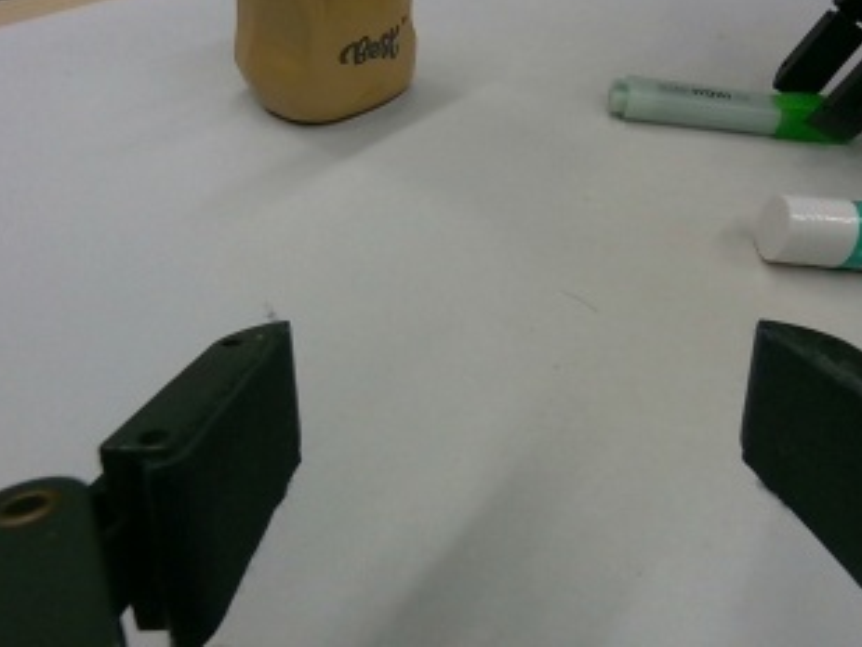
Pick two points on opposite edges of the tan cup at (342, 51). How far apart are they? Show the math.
Actual size: about 8.0 cm
Opposite edges: (235, 51), (414, 51)
Apparent size = 414 - 235 = 179 px
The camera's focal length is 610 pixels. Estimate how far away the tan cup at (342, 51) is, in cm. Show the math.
Distance = focal length * actual size / apparent size = 610 * 8.0 / 179 = 27.3 cm
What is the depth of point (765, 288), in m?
0.223
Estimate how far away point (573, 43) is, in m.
0.362
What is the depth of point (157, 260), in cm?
21.1
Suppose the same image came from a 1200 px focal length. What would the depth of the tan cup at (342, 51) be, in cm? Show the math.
Distance = focal length * actual size / apparent size = 1200 * 8.0 / 179 = 53.6 cm
